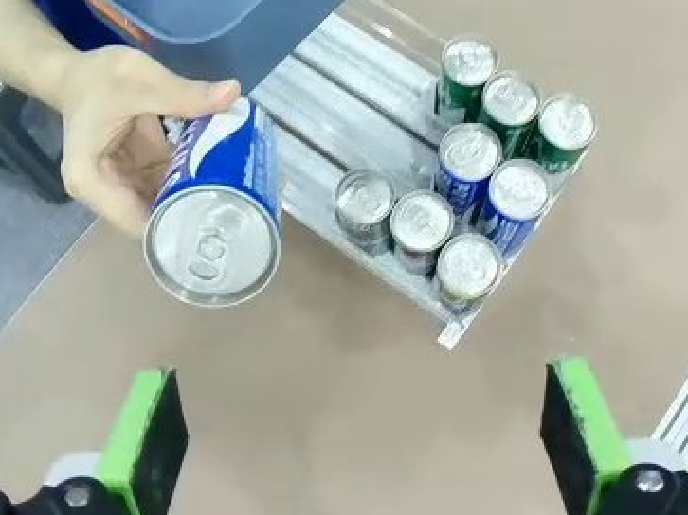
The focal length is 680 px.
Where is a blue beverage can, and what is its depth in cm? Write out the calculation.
Pixel: (469, 154)
Opposite edges: (438, 158), (488, 180)
Size in pixels = √((488 − 438)² + (180 − 158)²) = 55 px
Real size ≈ 4.6 cm
Distance = focal length × real size / size in pixels = 680 × 4.6 / 55 = 56.9 cm
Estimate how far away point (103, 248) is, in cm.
69.4
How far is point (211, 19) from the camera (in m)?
0.523
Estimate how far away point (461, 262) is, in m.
0.547
